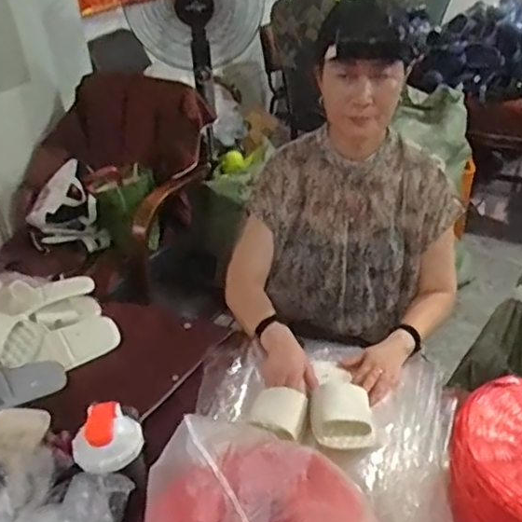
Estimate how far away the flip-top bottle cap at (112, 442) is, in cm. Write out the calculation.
Edges: (107, 401), (107, 474)
True size ≈ 10.3 cm
Apparent size = 474 - 401 = 73 px
Focal length ≈ 600 px
Depth = focal length · true size / apparent size = 600 · 10.3 / 73 = 84.7 cm
